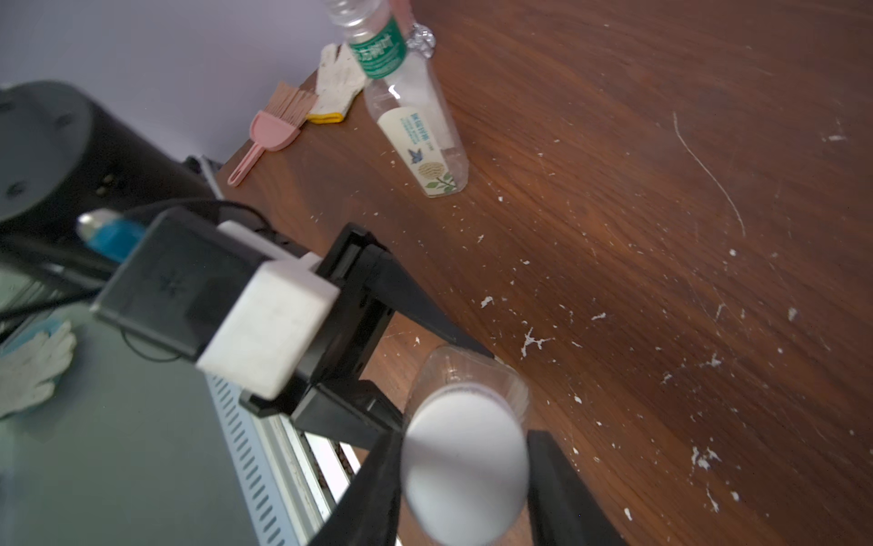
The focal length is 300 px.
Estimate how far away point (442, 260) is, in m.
0.347
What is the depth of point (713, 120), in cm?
31.1
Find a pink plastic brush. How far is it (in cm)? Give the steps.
Pixel: (277, 122)
Opposite edges: (232, 186), (302, 90)
Size in pixels = √((302 − 232)² + (186 − 90)²) = 119 px
Real size ≈ 19.0 cm
Depth = focal length × real size ÷ size in pixels = 300 × 19.0 ÷ 119 = 47.9 cm
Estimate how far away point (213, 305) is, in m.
0.081
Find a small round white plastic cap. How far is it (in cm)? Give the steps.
Pixel: (465, 448)
Opposite edges: (401, 464), (528, 464)
Size in pixels = 528 − 401 = 127 px
Real size ≈ 3.3 cm
Depth = focal length × real size ÷ size in pixels = 300 × 3.3 ÷ 127 = 7.8 cm
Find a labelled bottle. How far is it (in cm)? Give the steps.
Pixel: (404, 99)
Opposite edges: (366, 106), (435, 77)
Size in pixels = √((435 − 366)² + (106 − 77)²) = 75 px
Real size ≈ 6.5 cm
Depth = focal length × real size ÷ size in pixels = 300 × 6.5 ÷ 75 = 26.0 cm
